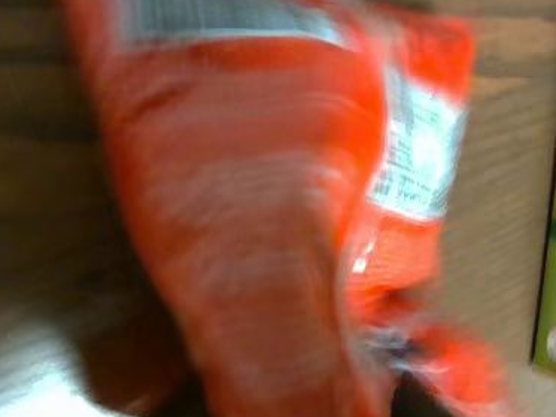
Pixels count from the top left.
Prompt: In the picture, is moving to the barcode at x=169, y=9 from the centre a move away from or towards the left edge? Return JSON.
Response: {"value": "towards"}

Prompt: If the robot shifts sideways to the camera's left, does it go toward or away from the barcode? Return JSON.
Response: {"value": "toward"}

